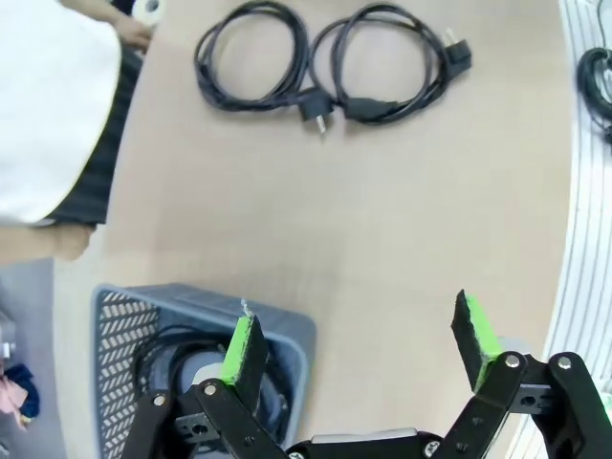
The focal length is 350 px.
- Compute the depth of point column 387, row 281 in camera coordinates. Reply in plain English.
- Roughly 14.7 in from the viewpoint.
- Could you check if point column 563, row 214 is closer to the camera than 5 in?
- No
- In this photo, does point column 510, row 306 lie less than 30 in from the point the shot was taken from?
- Yes
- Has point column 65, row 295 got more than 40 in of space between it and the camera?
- Yes
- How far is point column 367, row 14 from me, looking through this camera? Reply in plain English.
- Estimated at 14.9 in.
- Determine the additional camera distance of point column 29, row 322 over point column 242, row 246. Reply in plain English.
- It's 48.7 in deeper.
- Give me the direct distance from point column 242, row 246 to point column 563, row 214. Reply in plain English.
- It's about 15.4 in.
